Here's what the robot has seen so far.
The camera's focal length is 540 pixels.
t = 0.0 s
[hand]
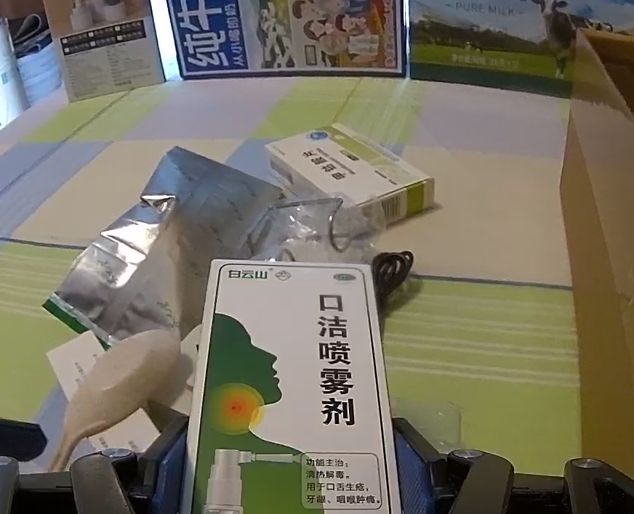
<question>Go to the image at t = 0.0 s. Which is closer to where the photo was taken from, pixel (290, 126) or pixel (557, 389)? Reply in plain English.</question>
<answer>I'd say pixel (557, 389).</answer>
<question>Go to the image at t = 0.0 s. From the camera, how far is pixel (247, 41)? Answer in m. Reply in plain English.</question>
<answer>The depth is 0.605 metres.</answer>
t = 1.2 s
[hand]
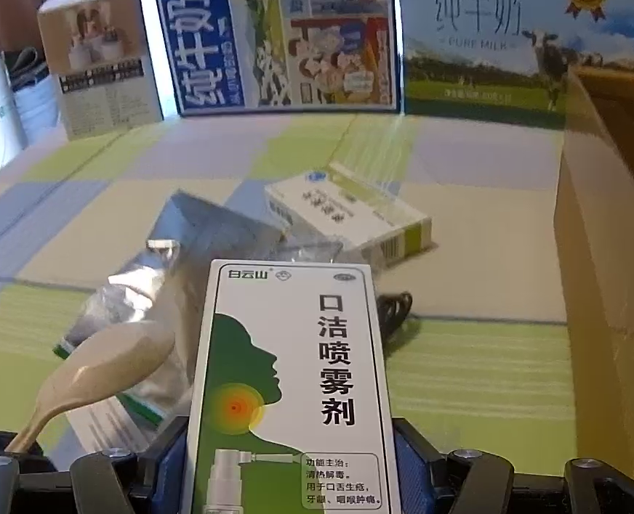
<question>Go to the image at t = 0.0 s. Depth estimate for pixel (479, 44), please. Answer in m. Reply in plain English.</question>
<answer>Around 0.538 metres.</answer>
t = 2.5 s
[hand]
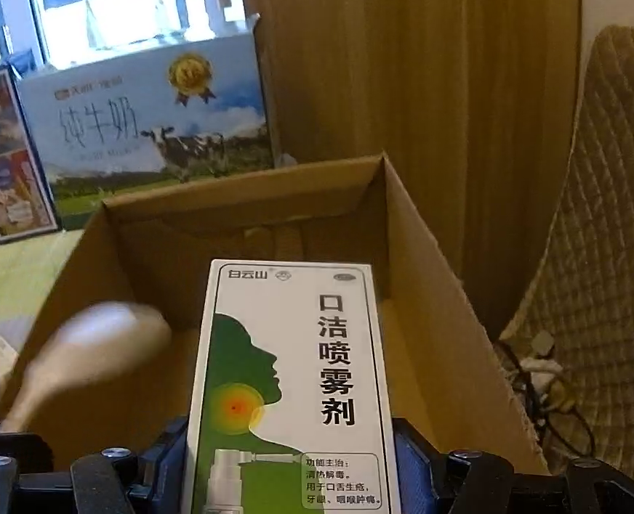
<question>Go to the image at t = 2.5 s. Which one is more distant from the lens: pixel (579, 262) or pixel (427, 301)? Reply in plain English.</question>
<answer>Pixel (579, 262) is further away.</answer>
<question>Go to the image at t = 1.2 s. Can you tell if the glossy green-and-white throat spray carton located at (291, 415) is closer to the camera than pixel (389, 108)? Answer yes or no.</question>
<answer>yes</answer>
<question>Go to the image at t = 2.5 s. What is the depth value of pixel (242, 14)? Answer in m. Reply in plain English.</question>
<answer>It's roughly 0.651 metres from the lens.</answer>
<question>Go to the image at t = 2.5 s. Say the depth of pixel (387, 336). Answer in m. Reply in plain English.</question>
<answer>Maybe 0.415 metres.</answer>
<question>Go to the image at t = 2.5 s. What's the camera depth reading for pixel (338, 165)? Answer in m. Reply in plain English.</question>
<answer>Maybe 0.378 metres.</answer>
